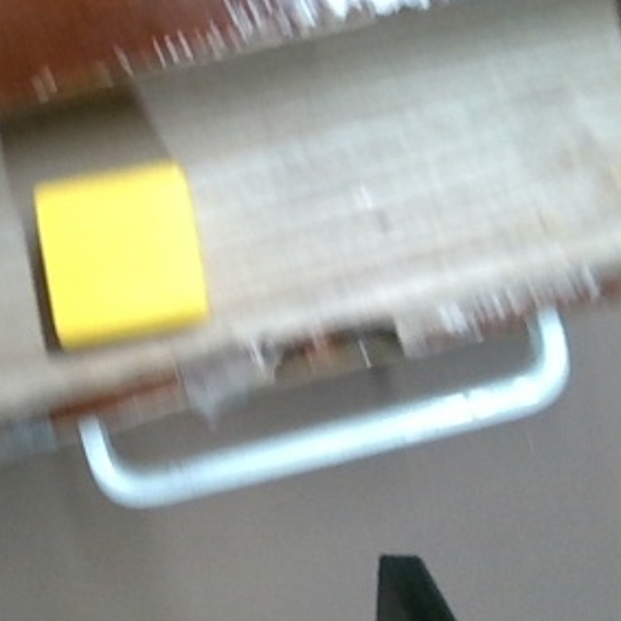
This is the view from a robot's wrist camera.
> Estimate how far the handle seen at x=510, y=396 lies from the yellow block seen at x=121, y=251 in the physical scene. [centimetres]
21.2 cm
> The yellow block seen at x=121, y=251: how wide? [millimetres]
61 mm
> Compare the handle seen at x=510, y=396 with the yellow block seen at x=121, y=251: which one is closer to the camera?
the yellow block
